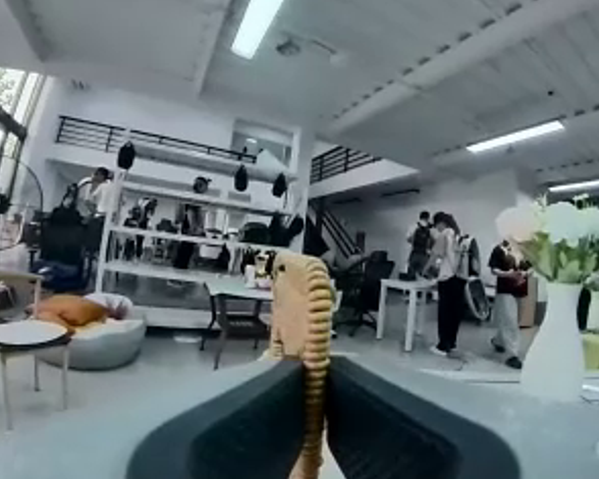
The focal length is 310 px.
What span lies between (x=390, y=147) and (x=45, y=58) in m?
4.896

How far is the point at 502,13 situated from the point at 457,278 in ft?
8.536

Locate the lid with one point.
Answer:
(308, 325)

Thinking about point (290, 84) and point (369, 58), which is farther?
point (290, 84)

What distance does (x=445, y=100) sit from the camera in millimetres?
3198

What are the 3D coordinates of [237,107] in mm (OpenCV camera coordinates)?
(-812, -1688, 3676)

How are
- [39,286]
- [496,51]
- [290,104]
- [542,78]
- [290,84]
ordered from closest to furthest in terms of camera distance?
[39,286], [496,51], [542,78], [290,84], [290,104]

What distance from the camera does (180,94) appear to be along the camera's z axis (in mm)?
3398

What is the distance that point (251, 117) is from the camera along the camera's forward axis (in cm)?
375.5

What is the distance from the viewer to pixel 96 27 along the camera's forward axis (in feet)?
7.778

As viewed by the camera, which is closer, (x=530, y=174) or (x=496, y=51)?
(x=496, y=51)

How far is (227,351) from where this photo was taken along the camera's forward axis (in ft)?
8.963

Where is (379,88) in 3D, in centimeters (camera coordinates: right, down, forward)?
(92.0, -172.5, 318.5)

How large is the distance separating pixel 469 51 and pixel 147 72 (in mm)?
3516

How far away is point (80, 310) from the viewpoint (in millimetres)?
2103

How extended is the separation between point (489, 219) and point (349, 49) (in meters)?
3.959

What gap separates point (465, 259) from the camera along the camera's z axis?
317.9 centimetres

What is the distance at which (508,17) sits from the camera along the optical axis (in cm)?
170.5
